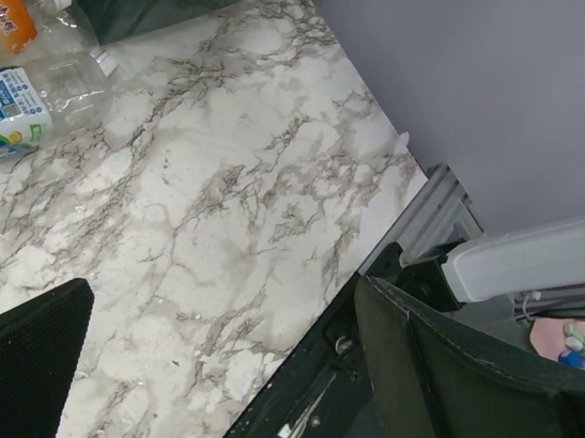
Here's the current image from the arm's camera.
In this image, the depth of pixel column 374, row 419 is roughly 603mm.
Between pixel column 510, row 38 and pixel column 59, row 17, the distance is 569mm.
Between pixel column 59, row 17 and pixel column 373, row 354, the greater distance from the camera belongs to pixel column 59, row 17.
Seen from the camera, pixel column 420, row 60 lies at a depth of 747mm.
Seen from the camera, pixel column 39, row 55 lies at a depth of 398mm.
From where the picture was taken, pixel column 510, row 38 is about 660mm away.
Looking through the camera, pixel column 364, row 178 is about 707mm away.
